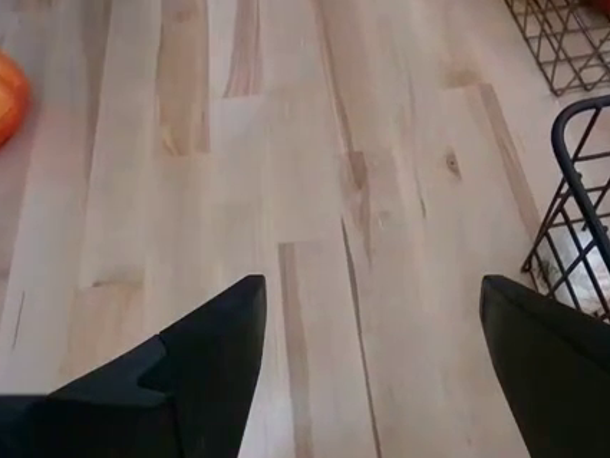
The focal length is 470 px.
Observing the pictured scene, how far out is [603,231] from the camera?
171 mm

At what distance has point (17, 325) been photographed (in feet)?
1.003

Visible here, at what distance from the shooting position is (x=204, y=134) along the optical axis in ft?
1.168

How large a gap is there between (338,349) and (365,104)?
0.607ft

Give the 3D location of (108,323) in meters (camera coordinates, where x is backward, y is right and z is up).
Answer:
(-0.301, -0.121, -0.058)

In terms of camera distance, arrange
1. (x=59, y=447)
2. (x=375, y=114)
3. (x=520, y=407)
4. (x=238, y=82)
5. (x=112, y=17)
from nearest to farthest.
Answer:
(x=59, y=447) < (x=520, y=407) < (x=375, y=114) < (x=238, y=82) < (x=112, y=17)

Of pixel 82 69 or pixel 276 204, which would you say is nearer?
pixel 276 204

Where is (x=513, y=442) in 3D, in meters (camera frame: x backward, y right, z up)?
(-0.248, 0.114, -0.117)

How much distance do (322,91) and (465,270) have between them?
176 mm

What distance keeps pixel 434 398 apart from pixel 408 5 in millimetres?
320

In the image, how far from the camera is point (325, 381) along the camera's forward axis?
0.272 m

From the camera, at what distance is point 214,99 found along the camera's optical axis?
370mm

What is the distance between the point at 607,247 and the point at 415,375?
13.6 centimetres

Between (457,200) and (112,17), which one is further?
(112,17)

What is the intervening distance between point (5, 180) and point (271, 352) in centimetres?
23.7

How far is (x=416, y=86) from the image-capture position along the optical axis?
14.07 inches

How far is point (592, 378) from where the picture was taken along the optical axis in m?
0.066

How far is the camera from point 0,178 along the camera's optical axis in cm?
35.6

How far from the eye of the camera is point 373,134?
34.2cm

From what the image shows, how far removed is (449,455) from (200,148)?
260 millimetres

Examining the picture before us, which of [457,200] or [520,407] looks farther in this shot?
[457,200]

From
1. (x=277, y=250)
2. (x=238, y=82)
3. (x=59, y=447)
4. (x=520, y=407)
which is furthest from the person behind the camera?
(x=238, y=82)

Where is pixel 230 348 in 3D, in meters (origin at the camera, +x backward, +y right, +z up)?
(-0.081, -0.013, -0.020)
